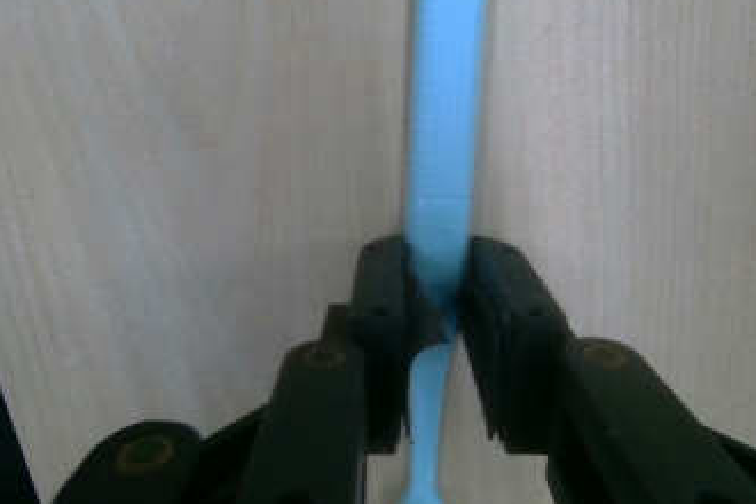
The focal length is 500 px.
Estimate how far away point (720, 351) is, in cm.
11.7
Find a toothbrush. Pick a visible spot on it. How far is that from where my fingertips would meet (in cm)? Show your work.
Where the fingertips would meet: at (430, 271), depth ≈ 11.2 cm
Toothbrush: at (450, 1), depth ≈ 9.5 cm
Forward = object depth - fingertip depth = 9.5 - 11.2 = -1.7 cm
Right of the fingertips ≈ 0.2 cm
Down from the fingertips ≈ -5.3 cm
Straight-line distance = √(forward² + right² + down²) = √((-1.7)² + 0.2² + (-5.3)²) = 5.6 cm
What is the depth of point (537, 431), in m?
0.072
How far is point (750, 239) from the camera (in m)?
0.109
